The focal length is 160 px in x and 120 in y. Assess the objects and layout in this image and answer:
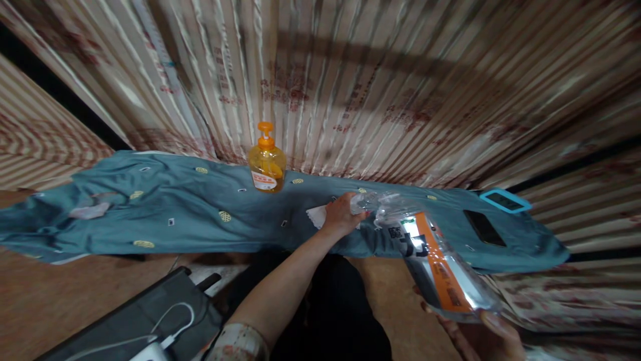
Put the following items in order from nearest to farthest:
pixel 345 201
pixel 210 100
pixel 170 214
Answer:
1. pixel 345 201
2. pixel 170 214
3. pixel 210 100

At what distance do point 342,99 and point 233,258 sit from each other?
1069 millimetres

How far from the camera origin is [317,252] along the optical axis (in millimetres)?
272

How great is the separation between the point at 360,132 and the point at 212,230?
2.688 feet

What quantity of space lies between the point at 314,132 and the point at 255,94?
342mm

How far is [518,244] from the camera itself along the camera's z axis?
0.55 m

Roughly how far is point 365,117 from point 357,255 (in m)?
0.75

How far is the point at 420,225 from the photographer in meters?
0.24

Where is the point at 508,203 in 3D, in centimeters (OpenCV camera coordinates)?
(80.8, 10.5, 67.4)

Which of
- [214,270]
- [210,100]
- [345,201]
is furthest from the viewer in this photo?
[210,100]

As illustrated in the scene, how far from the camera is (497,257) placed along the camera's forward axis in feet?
1.62

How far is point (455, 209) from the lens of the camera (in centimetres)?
62.4

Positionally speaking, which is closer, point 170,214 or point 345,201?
point 345,201

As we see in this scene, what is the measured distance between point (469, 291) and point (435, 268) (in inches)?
1.73

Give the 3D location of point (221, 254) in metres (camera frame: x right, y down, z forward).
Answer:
(-0.437, 0.432, 0.750)

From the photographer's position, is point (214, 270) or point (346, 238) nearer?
point (346, 238)

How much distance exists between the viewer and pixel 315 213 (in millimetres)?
476

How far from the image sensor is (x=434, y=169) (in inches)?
43.54

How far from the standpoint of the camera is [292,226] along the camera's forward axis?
1.439 ft

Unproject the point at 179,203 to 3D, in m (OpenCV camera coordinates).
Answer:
(-0.360, 0.066, 0.426)

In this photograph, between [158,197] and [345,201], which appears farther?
[158,197]

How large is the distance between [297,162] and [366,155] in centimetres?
41.9

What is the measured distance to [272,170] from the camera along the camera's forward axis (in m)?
0.45
